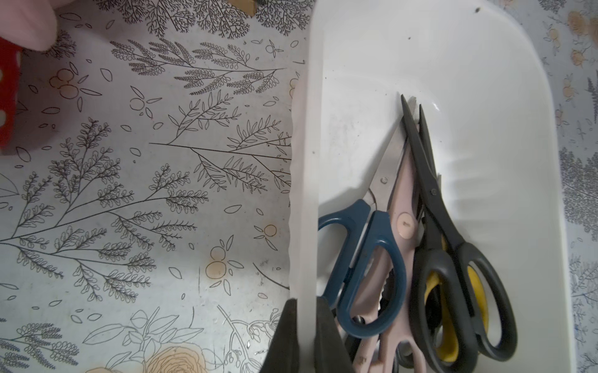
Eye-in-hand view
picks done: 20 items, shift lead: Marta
please estimate depth for the spot at (60, 302)
(Unit: m) Just the number.
0.118

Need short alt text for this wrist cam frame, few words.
Scissors in a white plastic bin

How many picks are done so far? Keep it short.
20 items

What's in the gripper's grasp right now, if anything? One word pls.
Bin

Could you estimate how much farther the spot at (476, 195) is from the camera than the spot at (374, 221), in m? Just the number.
0.022

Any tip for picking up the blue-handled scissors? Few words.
Grip the handles, avoid the blades

